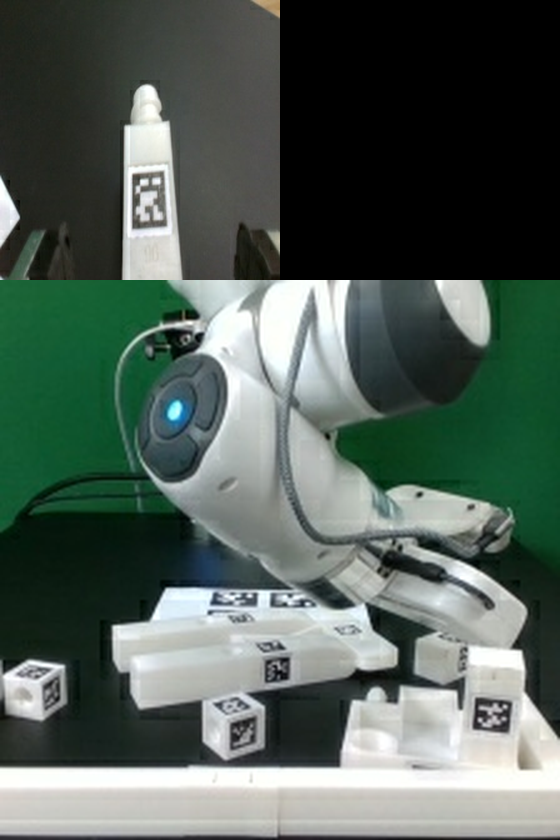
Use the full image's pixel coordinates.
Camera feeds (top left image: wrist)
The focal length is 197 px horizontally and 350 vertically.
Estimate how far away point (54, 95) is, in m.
0.19
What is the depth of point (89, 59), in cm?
20.2
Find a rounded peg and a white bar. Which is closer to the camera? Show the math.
Rounded peg: at (149, 100), depth ≈ 14.7 cm
White bar: at (150, 188), depth ≈ 11.7 cm
Comparison: 11.7 < 14.7
Closer: white bar
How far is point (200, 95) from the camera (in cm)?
17.8
